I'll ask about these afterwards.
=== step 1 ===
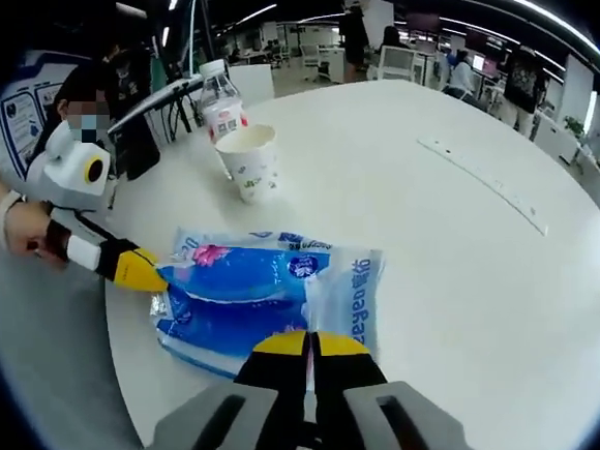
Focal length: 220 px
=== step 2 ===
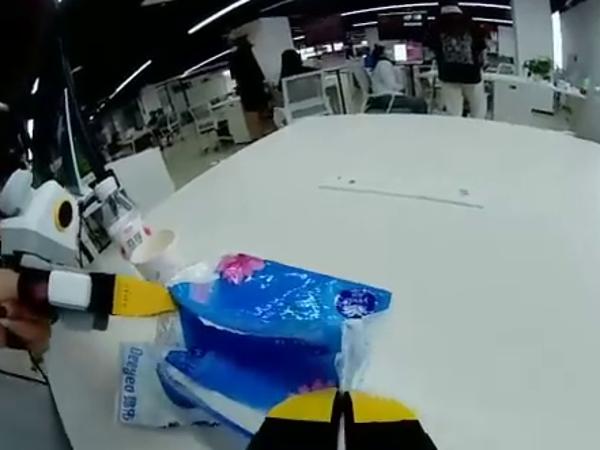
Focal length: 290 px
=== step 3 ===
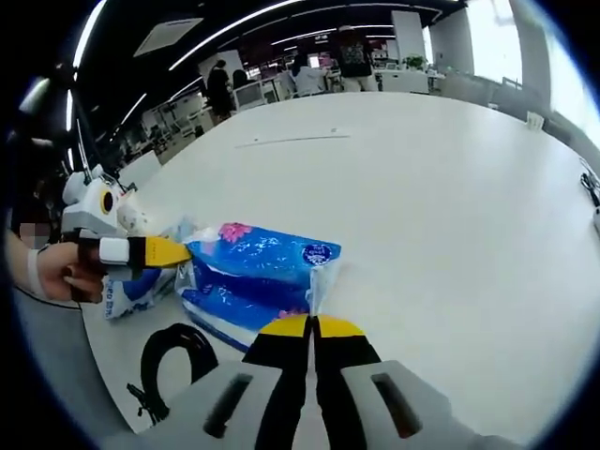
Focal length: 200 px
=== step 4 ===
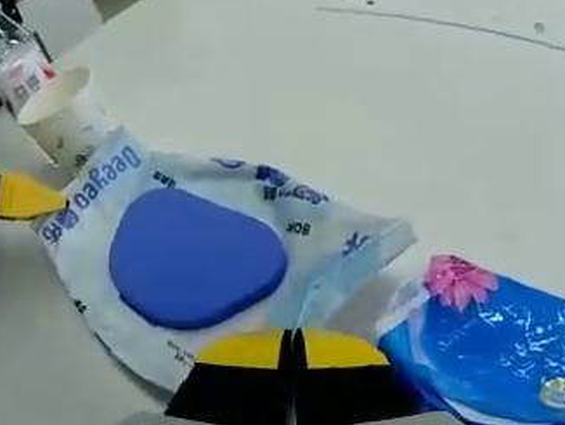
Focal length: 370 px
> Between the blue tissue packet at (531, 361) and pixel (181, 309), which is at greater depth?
pixel (181, 309)
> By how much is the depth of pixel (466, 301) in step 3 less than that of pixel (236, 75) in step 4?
21.4 cm
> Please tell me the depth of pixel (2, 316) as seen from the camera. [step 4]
roughly 20.9 cm
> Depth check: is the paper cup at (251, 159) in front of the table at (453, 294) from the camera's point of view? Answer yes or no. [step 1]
no
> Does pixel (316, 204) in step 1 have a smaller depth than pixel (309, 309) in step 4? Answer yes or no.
no
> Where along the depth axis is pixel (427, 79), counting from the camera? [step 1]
roughly 245.3 cm
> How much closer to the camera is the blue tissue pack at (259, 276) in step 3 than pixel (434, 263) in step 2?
15.5 cm
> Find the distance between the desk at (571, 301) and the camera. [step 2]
roughly 19.1 cm
